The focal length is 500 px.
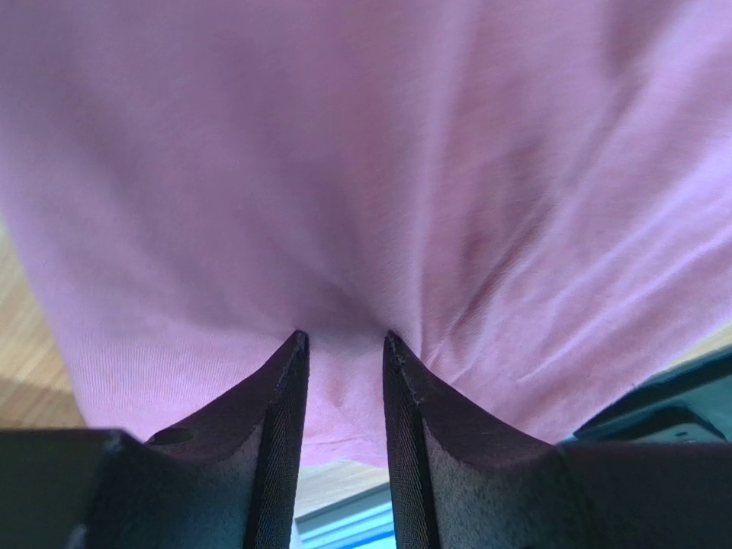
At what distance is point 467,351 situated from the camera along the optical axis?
6.97 inches

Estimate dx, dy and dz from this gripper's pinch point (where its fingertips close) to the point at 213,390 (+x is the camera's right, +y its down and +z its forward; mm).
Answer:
(-49, 22, 27)

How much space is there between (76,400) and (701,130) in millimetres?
207

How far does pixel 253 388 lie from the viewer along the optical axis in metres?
0.096

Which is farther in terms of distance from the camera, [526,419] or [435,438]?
[526,419]

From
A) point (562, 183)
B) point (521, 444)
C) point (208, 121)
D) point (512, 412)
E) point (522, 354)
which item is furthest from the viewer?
point (512, 412)

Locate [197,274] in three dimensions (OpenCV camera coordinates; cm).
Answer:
(-4.6, 0.0, 13.3)

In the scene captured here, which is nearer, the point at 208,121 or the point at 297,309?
the point at 208,121

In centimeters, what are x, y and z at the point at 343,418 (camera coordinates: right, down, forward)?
(-0.9, 5.8, 19.8)

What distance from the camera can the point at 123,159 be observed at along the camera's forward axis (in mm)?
102

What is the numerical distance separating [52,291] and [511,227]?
0.407ft

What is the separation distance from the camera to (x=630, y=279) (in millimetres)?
160

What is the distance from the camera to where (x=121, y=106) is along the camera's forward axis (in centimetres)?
9.3

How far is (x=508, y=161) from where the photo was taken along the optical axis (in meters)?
0.119

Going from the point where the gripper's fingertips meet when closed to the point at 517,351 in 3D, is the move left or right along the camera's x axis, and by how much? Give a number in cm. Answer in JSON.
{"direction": "right", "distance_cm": 6.2}

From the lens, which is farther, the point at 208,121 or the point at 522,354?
the point at 522,354

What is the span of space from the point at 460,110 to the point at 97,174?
7.9 cm

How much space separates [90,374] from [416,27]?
145mm

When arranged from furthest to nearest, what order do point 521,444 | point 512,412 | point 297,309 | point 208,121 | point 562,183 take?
point 512,412
point 297,309
point 562,183
point 208,121
point 521,444

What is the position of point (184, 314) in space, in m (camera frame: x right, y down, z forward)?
(-0.054, 0.012, 0.145)

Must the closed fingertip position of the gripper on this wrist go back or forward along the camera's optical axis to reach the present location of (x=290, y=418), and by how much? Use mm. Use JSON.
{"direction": "back", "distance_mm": 51}

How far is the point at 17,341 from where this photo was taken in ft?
0.473

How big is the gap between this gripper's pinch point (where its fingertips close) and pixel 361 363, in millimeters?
26

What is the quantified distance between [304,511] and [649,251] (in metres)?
0.274

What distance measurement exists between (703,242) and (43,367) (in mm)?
211

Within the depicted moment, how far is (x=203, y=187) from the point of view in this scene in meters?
0.111

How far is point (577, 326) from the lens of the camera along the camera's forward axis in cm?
17.7
